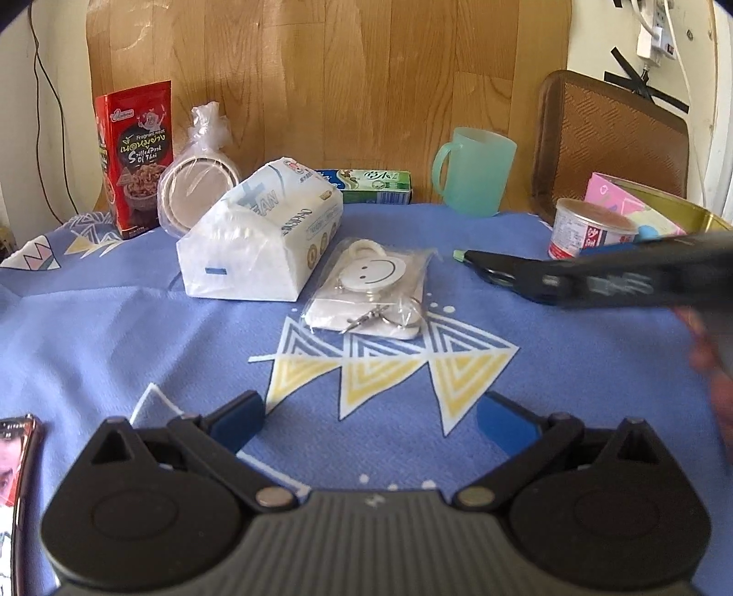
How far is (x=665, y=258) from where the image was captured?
9.9 centimetres

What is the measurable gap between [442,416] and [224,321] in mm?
142

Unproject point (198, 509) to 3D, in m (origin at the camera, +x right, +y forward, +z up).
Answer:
(-0.033, 0.050, -0.037)

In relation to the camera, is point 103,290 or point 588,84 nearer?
point 103,290

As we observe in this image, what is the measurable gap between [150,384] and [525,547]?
0.572 ft

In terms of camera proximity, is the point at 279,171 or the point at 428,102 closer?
the point at 279,171

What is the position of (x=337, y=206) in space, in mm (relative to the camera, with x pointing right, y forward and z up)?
(-33, 293, 96)

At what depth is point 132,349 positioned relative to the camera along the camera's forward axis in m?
0.172

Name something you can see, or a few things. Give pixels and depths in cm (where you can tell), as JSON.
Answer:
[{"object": "green mug", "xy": [477, 170], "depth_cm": 36.0}, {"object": "white tissue pack", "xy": [261, 248], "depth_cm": 19.5}, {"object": "smiley keyring", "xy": [371, 294]}, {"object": "red snack pouch", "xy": [135, 156], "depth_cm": 29.3}, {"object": "toothpaste box", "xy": [371, 186], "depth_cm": 40.3}, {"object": "blue tablecloth", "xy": [115, 330], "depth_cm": 18.4}]

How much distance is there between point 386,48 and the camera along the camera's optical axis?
353 mm

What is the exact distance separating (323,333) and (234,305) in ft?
0.229

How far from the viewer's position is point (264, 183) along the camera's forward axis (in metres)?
0.224

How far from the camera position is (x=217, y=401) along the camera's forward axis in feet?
0.491

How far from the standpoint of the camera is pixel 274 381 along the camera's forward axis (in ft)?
0.537

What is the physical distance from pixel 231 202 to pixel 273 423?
0.443ft

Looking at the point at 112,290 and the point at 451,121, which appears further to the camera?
the point at 451,121

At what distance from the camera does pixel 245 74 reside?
36.7cm

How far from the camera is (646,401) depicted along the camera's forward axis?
147 millimetres
